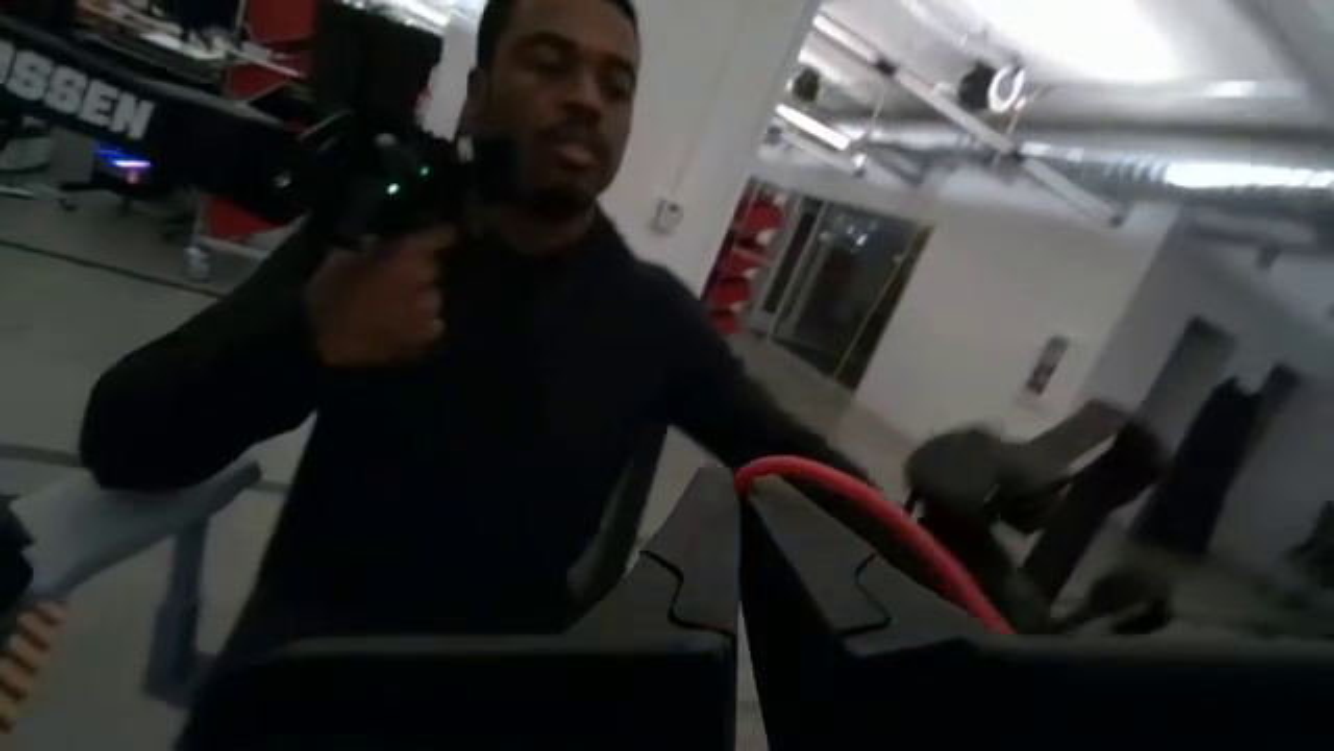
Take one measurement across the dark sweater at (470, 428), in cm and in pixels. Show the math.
Actual size ≈ 63.5 cm
Endpoints: (84, 455), (777, 408)
Apparent size = sqrt((777 - 84)^2 + (455 - 408)^2) = 695 px
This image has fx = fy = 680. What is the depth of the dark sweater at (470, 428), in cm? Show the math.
Depth = focal length * actual size / apparent size = 680 * 63.5 / 695 = 62.1 cm
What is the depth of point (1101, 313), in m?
4.953
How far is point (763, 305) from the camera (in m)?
5.900
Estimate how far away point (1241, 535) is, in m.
5.213
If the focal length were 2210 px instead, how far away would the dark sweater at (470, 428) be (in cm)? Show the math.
Depth = focal length * actual size / apparent size = 2210 * 63.5 / 695 = 201.9 cm
